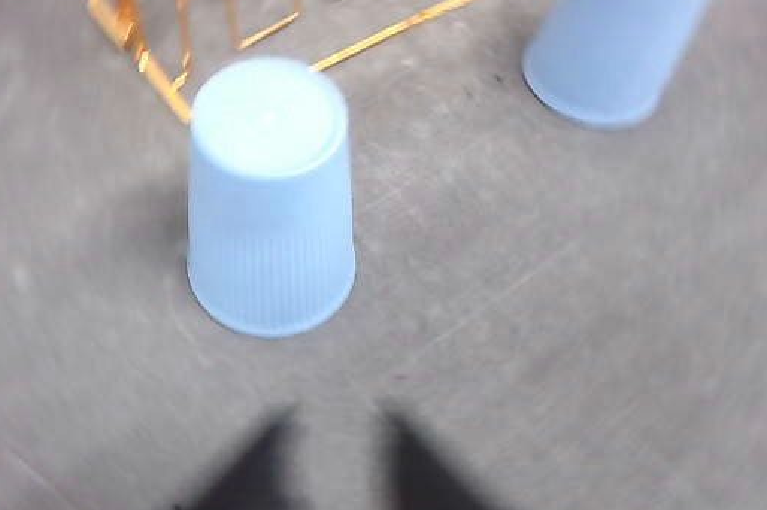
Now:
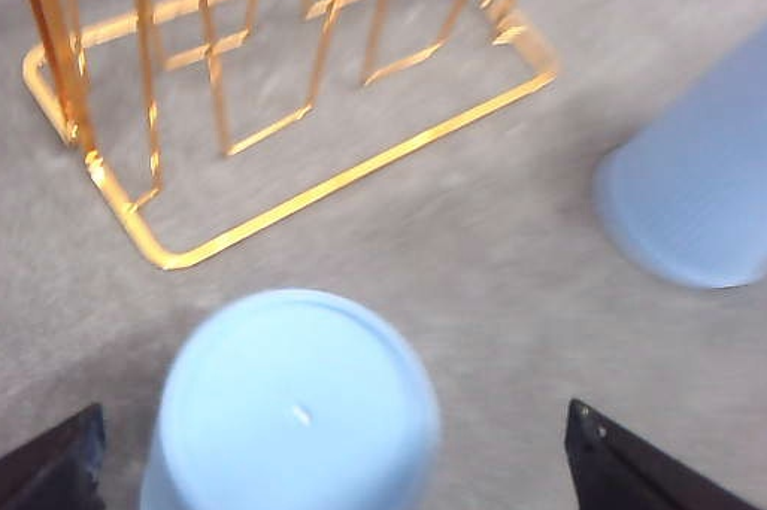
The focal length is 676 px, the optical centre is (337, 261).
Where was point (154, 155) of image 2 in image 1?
[186, 50]
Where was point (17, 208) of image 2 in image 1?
[91, 90]
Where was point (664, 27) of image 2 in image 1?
out of view
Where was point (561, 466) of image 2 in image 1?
[482, 242]
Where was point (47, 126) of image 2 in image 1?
[105, 39]
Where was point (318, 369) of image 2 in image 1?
[279, 99]
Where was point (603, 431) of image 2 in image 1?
on the gripper
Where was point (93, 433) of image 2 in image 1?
on the gripper
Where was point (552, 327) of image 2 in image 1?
[480, 156]
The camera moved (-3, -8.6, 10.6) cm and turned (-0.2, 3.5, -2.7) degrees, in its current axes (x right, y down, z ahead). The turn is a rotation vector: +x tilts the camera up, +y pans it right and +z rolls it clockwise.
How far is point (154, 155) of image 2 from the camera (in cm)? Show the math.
In image 1: (186, 50)
Lens distortion: small
Without the rotation = (186, 50) rotated by (0.2, -3.5, 2.7) degrees = (152, 36)
Parallax in y = 36 − 155 = -119 px
Pixels from centre = 36 − 261 = -225 px
Depth = (focal length × move down − pixels from centre × move ahead) ÷ parallax = (676 × (-8.6) − (-225) × 10.6) ÷ (-119) = (-5813.6 − (-2385)) ÷ (-119) = -3428.6 ÷ (-119) = 28.8 cm
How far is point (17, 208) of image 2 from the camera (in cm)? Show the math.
In image 1: (91, 90)
Lens distortion: small
Without the rotation = (91, 90) rotated by (0.2, -3.5, 2.7) degrees = (52, 71)
Parallax in y = 71 − 208 = -137 px
Pixels from centre = 71 − 261 = -190 px
Depth = (focal length × move down − pixels from centre × move ahead) ÷ parallax = (676 × (-8.6) − (-190) × 10.6) ÷ (-137) = (-5813.6 − (-2014)) ÷ (-137) = -3799.6 ÷ (-137) = 27.7 cm
